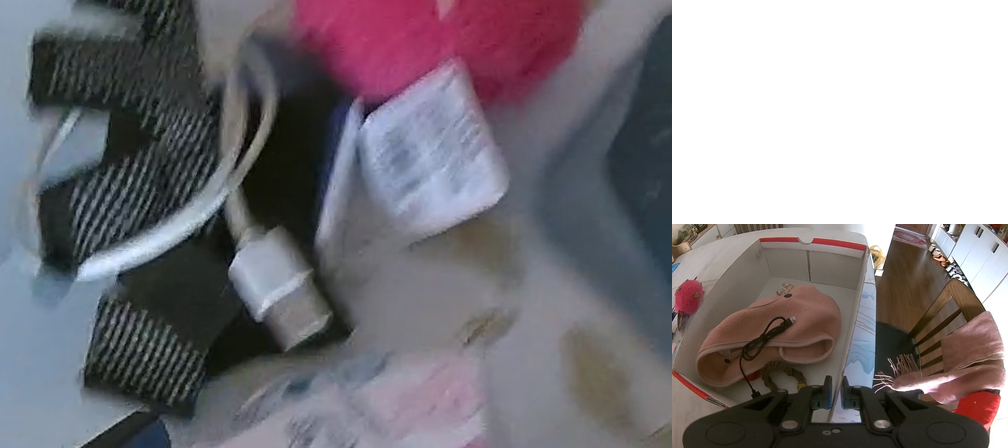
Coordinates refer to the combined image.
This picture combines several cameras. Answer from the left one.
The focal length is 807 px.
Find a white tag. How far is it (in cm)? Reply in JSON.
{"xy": [433, 154], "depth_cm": 24.6}
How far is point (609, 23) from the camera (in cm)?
31.2
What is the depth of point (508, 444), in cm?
22.7
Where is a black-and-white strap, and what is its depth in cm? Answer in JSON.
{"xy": [138, 111], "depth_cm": 19.8}
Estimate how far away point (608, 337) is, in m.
0.244
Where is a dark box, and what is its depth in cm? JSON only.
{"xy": [299, 133], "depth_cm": 23.5}
